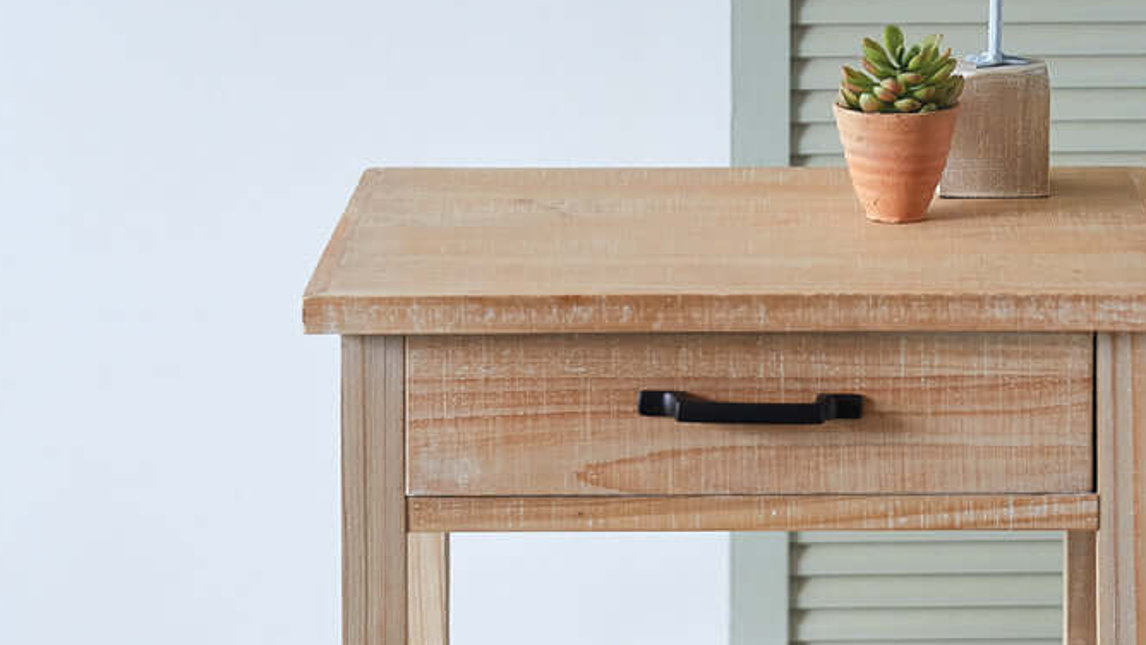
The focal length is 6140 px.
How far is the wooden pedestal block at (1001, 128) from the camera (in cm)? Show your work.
Edges: (1000, 63), (1001, 199)
True size: about 8.0 cm
Apparent size = sqrt((1001 - 1000)^2 + (199 - 63)^2) = 136 px
Depth = focal length * true size / apparent size = 6140 * 8.0 / 136 = 361.2 cm
